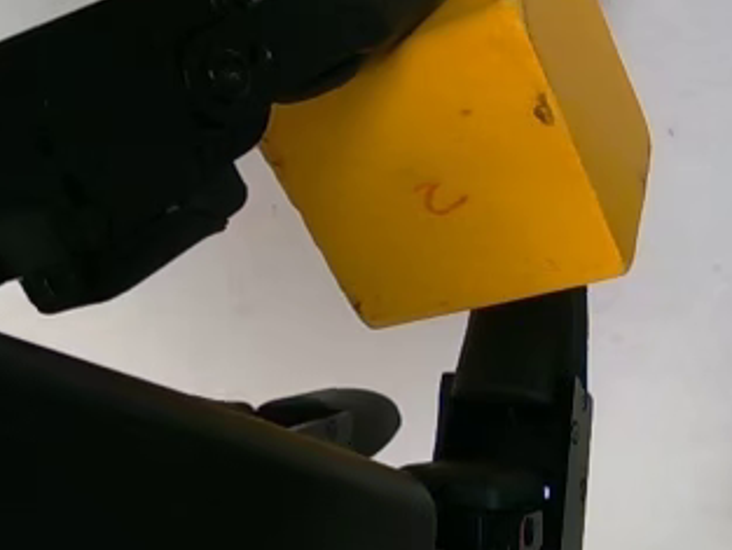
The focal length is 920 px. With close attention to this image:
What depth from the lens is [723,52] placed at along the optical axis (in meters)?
0.267

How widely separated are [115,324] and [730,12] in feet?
0.759

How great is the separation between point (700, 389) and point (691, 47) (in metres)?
0.159

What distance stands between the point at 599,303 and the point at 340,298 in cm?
9.5

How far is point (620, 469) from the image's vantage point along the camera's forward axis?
408 mm

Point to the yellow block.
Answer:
[468,160]

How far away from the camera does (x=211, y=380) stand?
1.195 feet

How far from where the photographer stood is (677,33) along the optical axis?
0.860 ft

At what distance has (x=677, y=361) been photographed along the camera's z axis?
35.9 cm

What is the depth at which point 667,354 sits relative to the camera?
0.357 m

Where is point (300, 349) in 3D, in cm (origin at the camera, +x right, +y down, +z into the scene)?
(-2.5, 2.8, 35.1)

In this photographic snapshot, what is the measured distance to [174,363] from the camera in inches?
14.10

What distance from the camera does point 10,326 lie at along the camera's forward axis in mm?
339

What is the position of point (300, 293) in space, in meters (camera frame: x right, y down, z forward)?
(-0.023, 0.007, 0.330)
